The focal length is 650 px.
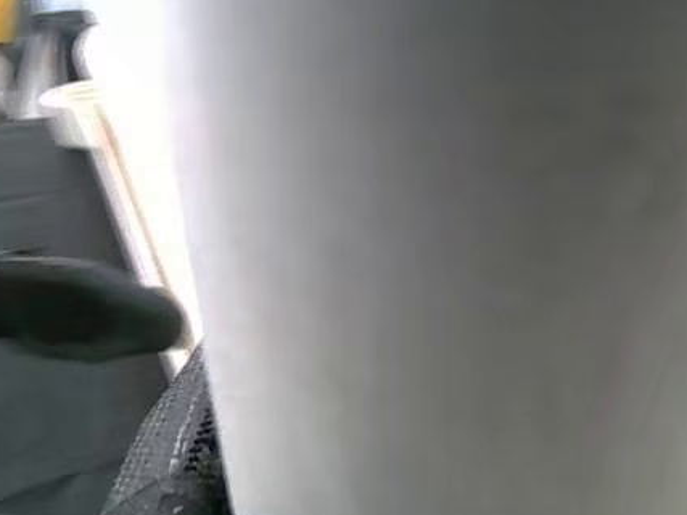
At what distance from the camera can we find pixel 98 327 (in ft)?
0.498

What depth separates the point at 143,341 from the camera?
0.161 meters

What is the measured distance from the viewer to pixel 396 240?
0.157 ft

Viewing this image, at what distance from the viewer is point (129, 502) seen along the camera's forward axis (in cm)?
6.5

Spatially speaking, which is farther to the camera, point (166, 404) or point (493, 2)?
point (166, 404)

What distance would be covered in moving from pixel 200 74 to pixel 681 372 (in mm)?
44

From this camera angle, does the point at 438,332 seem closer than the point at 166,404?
Yes

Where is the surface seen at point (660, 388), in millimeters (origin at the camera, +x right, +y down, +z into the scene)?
(26, 11, 53)

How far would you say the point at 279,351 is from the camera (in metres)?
0.056

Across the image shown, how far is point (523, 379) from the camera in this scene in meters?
0.052

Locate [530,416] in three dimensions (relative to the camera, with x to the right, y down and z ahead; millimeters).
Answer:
(15, 13, 54)

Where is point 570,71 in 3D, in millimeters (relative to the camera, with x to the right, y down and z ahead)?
(15, -12, 42)

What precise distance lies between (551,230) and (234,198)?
2.4 cm

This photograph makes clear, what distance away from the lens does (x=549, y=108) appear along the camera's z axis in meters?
0.043

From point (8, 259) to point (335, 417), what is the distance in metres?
0.114

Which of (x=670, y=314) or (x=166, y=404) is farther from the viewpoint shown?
(x=166, y=404)

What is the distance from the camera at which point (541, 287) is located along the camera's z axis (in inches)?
1.90

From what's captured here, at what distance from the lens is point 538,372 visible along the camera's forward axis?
0.170 ft
